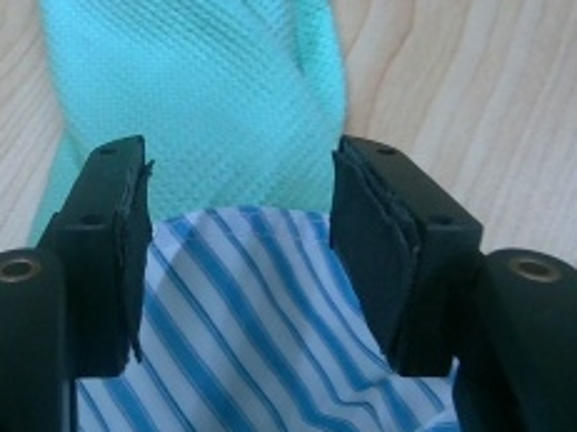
Prompt: Camera distance of the striped blue-and-white cloth at (261, 378) in centimetres? A rough figure will do. Answer in a sentence.
Response: The estimated depth of the striped blue-and-white cloth at (261, 378) from the camera is 12cm.

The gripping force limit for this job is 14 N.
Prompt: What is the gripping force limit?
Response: 14 N

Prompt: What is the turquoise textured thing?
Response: It is a piece of cloth with a waffle-like weave.

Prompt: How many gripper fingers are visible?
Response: Two gripper fingers are visible.

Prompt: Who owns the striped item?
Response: I can't tell who owns it from the photo.

